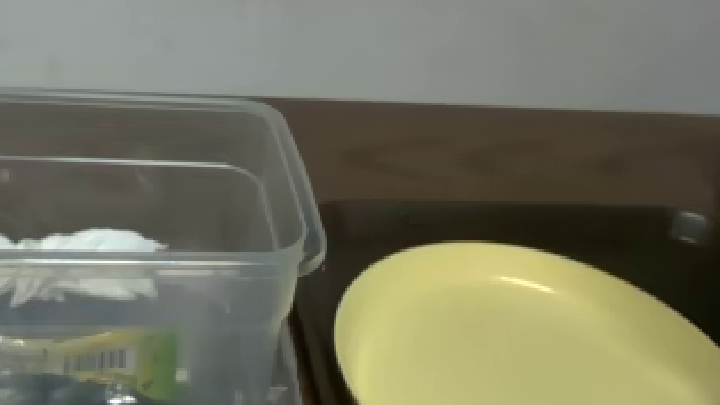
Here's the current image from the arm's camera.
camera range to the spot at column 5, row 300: 0.239 meters
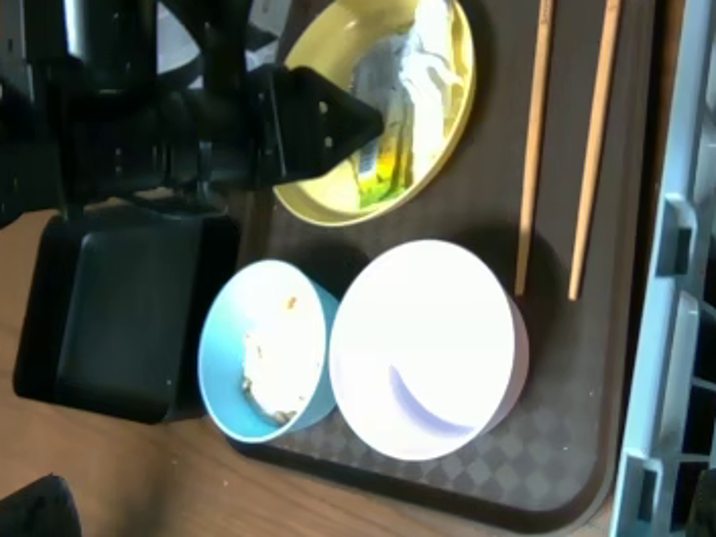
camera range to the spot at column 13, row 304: 0.776 meters
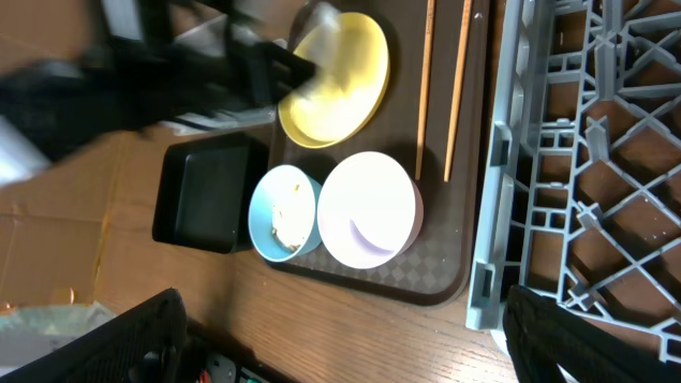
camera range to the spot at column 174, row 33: 0.294 meters
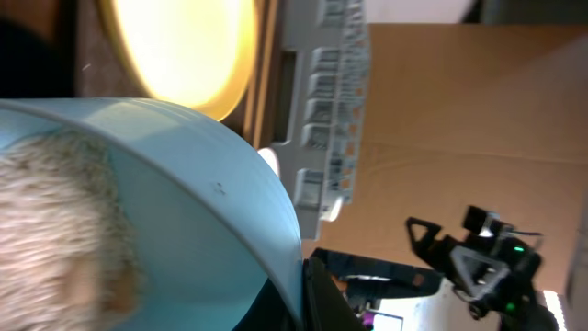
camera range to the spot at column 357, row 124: 0.915 meters
